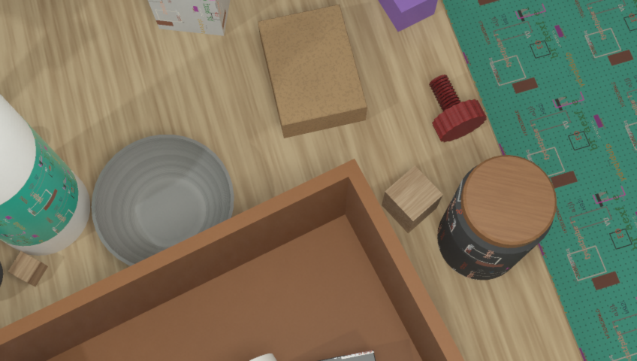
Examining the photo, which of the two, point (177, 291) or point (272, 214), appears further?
point (177, 291)

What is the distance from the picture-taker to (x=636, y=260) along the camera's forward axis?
4.775 ft

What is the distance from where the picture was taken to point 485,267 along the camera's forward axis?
0.701 meters

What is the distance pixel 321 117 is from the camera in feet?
2.536

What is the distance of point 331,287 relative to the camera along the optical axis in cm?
75.6

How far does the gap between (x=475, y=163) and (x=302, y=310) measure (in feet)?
0.709

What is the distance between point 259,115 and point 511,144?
82.1cm

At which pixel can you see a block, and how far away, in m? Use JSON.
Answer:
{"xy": [411, 199], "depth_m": 0.736}

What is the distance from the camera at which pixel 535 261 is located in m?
0.765

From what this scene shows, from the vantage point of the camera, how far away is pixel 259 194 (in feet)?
2.579

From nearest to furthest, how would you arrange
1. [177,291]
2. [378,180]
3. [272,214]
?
[272,214], [177,291], [378,180]

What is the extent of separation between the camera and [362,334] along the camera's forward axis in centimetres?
74.4

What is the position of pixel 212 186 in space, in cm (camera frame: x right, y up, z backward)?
(-9.9, -0.6, -77.4)

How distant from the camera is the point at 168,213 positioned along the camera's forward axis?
77.7 centimetres

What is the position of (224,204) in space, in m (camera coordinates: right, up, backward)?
(-0.085, -0.022, -0.757)

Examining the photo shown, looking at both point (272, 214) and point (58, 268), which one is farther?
point (58, 268)

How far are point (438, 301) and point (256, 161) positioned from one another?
0.215m

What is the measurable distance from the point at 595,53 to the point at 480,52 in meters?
0.217
